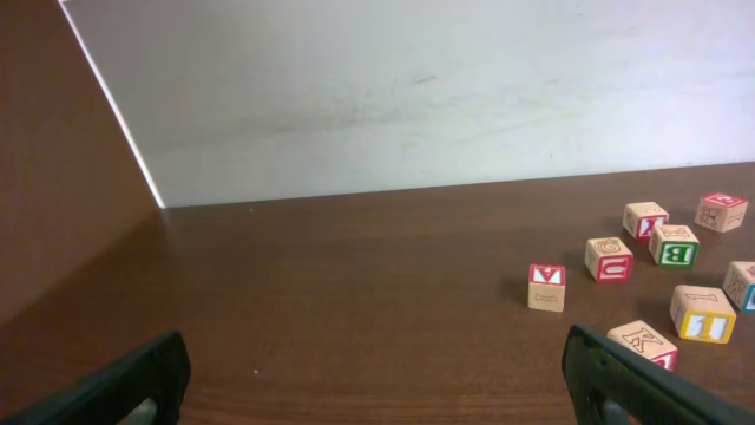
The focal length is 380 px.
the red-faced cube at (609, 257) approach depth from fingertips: 23.6 cm
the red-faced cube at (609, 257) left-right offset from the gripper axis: right by 22.0 cm
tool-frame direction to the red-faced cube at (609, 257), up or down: down
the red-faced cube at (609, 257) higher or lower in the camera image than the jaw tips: higher
